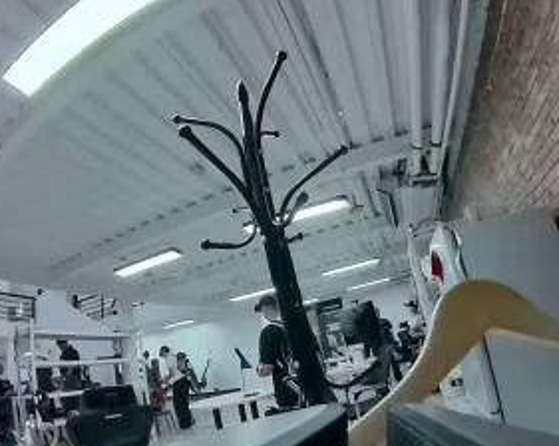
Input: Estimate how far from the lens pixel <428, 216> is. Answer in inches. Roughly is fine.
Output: around 144 in
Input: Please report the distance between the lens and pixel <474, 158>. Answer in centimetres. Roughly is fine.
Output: around 205 cm
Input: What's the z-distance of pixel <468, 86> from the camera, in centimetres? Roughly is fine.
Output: around 174 cm
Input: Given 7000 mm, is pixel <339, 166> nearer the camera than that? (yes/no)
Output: yes
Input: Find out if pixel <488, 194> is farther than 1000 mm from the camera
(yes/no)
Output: yes
